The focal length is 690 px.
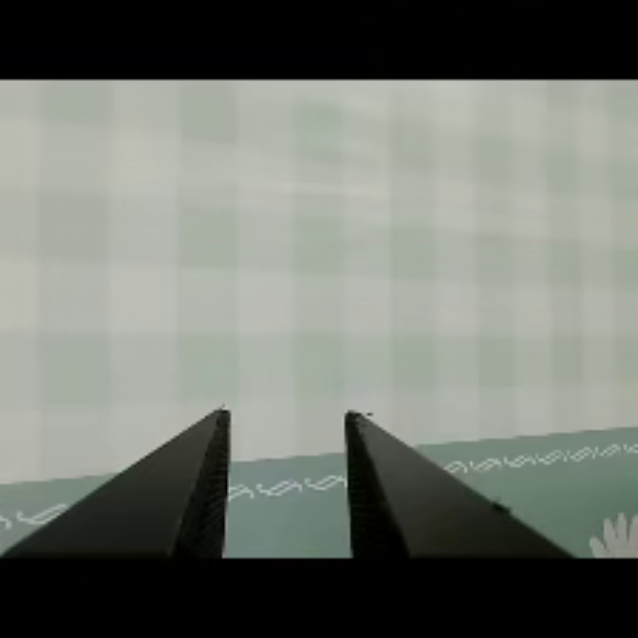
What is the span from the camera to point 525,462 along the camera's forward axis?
1.722 feet

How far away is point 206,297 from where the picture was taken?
41.0 cm

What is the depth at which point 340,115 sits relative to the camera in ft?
1.514

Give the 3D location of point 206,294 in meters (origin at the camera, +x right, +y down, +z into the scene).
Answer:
(-0.054, -0.021, 0.410)

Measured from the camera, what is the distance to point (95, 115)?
38.5 centimetres

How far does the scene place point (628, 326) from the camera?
0.588 m

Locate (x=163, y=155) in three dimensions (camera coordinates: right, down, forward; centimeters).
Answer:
(-7.9, -10.3, 40.2)

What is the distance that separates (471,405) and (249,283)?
0.640ft

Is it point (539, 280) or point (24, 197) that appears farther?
point (539, 280)

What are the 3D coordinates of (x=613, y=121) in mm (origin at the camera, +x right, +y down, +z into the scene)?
(274, -181, 592)

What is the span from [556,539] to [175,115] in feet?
1.388

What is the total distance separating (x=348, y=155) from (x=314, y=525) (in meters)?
0.246

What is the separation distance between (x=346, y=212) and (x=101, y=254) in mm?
166

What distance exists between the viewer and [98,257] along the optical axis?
1.251ft

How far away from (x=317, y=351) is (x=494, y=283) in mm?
163

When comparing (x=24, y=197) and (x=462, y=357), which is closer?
(x=24, y=197)

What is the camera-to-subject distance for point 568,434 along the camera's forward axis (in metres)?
0.548

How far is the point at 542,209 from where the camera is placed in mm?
546

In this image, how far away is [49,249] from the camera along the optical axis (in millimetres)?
370

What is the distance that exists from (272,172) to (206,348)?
0.121 m
